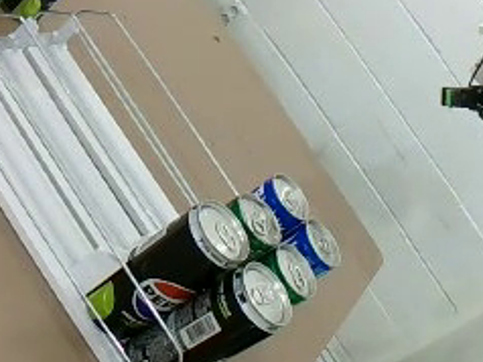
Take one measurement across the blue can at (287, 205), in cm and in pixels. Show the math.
True size ~ 5.0 cm
Edge pixels: (268, 179), (301, 223)
Size in the image = sqrt((301 - 268)**2 + (223 - 179)**2) = 55 px
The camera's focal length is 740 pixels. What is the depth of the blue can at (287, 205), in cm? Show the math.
Distance from the camera = focal length * true size / size in the image = 740 * 5.0 / 55 = 67.3 cm
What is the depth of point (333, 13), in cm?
212.8
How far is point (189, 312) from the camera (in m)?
0.548
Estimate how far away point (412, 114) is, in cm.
208.1
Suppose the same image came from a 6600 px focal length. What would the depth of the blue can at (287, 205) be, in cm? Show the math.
Distance from the camera = focal length * true size / size in the image = 6600 * 5.0 / 55 = 600.0 cm
